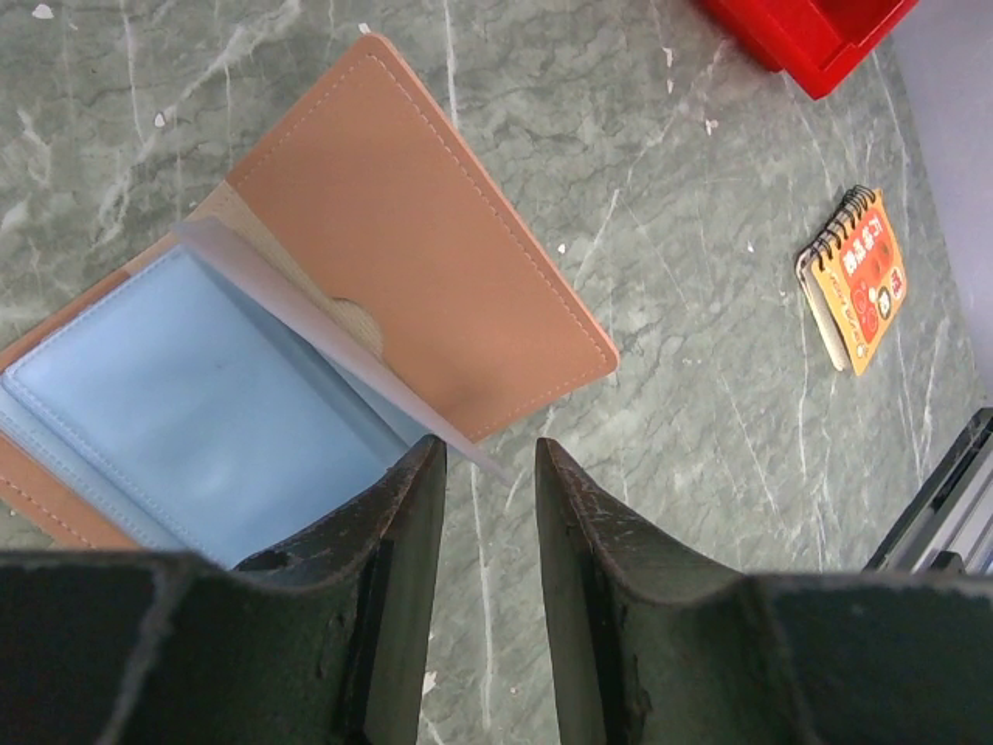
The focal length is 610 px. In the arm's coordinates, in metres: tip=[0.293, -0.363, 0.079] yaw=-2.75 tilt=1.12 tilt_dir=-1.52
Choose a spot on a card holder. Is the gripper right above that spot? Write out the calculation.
Card holder: pixel (188, 415)
Spot straight below the gripper: (389, 455)
Offset right in the picture: about -0.064 m
Offset up in the picture: about 0.009 m
Picture right, in the arm's axes = (cos(yaw), sin(yaw)) = (cos(-2.75), sin(-2.75)) = (-0.924, -0.382)
Picture up, in the arm's axes = (-sin(yaw), cos(yaw)) = (0.382, -0.924)
Move = offset right * picture right + offset up * picture up = -0.064 * (-0.924, -0.382) + 0.009 * (0.382, -0.924) = (0.063, 0.016) m
Target = tip + move = (0.293, -0.363) + (0.063, 0.016) = (0.356, -0.347) m
Length of the move = sqrt(0.063^2 + 0.016^2) = 0.065 m
Lined up (within 0.02 m)? 0.065 >= 0.02, so no
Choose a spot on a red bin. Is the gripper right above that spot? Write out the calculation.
Red bin: pixel (815, 39)
Spot straight below the gripper: (389, 455)
Offset right in the picture: about 0.204 m
Offset up in the picture: about 0.211 m
Picture right, in the arm's axes = (cos(yaw), sin(yaw)) = (cos(-2.75), sin(-2.75)) = (-0.924, -0.382)
Picture up, in the arm's axes = (-sin(yaw), cos(yaw)) = (0.382, -0.924)
Move = offset right * picture right + offset up * picture up = 0.204 * (-0.924, -0.382) + 0.211 * (0.382, -0.924) = (-0.108, -0.273) m
Target = tip + move = (0.293, -0.363) + (-0.108, -0.273) = (0.185, -0.636) m
Length of the move = sqrt((-0.108)^2 + (-0.273)^2) = 0.294 m
Lined up (within 0.02 m)? 0.294 >= 0.02, so no
